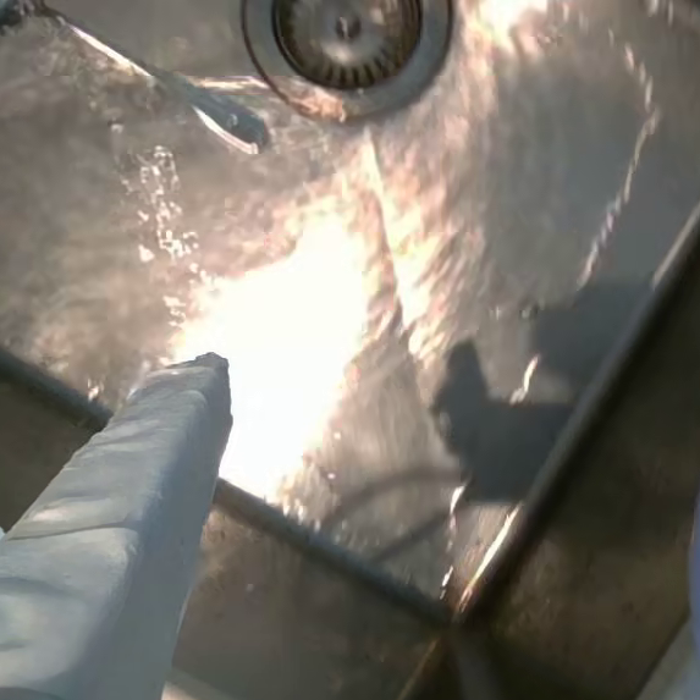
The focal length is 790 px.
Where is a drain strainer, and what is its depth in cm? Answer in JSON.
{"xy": [347, 50], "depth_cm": 46.4}
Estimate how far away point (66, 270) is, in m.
0.460
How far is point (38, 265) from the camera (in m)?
0.458
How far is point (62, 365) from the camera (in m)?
0.460
